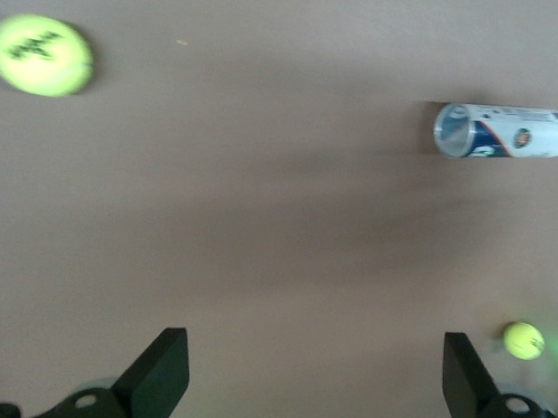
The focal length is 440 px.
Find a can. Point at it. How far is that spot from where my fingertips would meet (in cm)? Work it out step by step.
Where the fingertips would meet: pixel (316, 356), depth: about 16.4 cm
Can: pixel (472, 131), depth: about 56.1 cm
Forward = object depth - fingertip depth = 56.1 - 16.4 = 39.7 cm
Right of the fingertips: about 17.7 cm
Down from the fingertips: about -14.2 cm
Distance = sqrt(forward^2 + right^2 + down^2) = sqrt(39.7^2 + 17.7^2 + (-14.2)^2) = 45.7 cm
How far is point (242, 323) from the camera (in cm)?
59.8
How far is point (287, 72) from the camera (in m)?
0.510
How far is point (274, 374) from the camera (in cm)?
65.1
